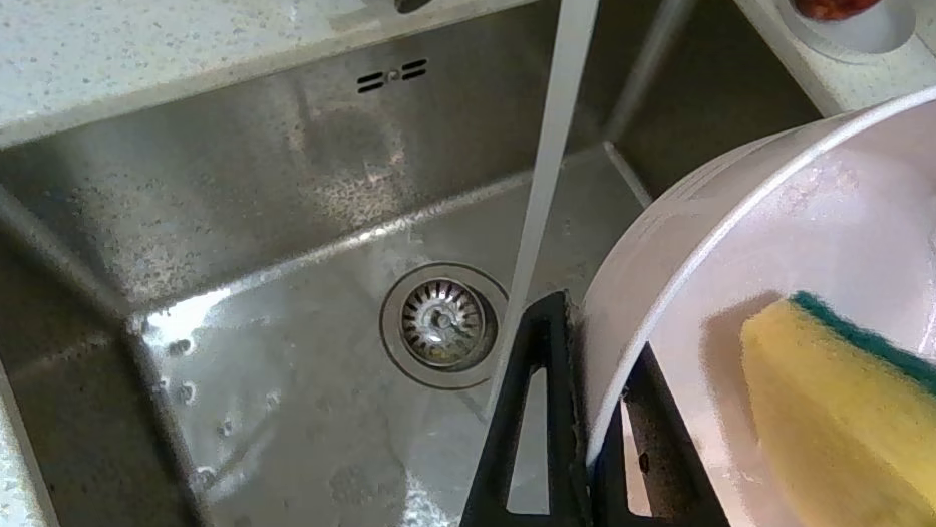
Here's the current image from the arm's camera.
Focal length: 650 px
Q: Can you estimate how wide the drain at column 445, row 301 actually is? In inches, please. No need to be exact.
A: ~4 inches
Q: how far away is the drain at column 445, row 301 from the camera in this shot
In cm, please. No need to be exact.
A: ~57 centimetres
